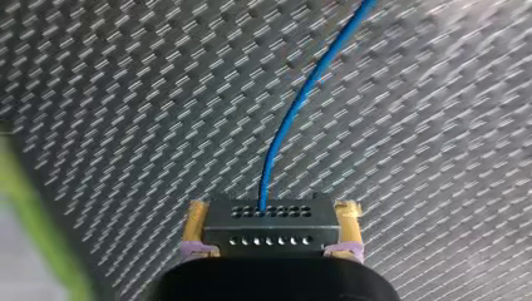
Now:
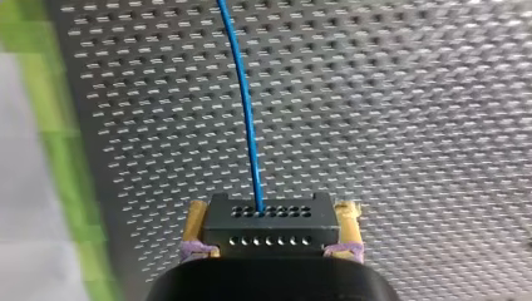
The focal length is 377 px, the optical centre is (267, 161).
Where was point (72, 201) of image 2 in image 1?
[46, 256]
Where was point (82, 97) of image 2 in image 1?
[34, 166]
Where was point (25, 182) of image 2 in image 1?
[1, 239]
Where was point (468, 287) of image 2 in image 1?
out of view
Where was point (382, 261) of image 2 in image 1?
out of view
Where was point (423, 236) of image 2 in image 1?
out of view
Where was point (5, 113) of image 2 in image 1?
out of view
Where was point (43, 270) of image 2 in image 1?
out of view
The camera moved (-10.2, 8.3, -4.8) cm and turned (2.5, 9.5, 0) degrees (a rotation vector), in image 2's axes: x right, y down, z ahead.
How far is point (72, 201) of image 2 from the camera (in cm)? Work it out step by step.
Match in image 1: (46, 256)
Lens distortion: small
Without the rotation = (46, 256) rotated by (-2.5, -9.5, 0) degrees = (-52, 287)
Parallax in x = -52 − 72 = -124 px
Pixels from centre = -52 − 267 = -319 px
Depth = (focal length × move right − pixels from centre × move ahead) ÷ parallax = (377 × (-10.2) − (-319) × (-4.8)) ÷ (-124) = (-3845.4 − 1531.2) ÷ (-124) = -5376.6 ÷ (-124) = 43.4 cm
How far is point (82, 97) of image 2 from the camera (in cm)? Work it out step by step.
Match in image 1: (34, 166)
Lens distortion: small
Without the rotation = (34, 166) rotated by (-2.5, -9.5, 0) degrees = (-64, 184)
Parallax in x = -64 − 82 = -146 px
Pixels from centre = -64 − 267 = -331 px
Depth = (focal length × move right − pixels from centre × move ahead) ÷ parallax = (377 × (-10.2) − (-331) × (-4.8)) ÷ (-146) = (-3845.4 − 1588.8) ÷ (-146) = -5434.2 ÷ (-146) = 37.2 cm
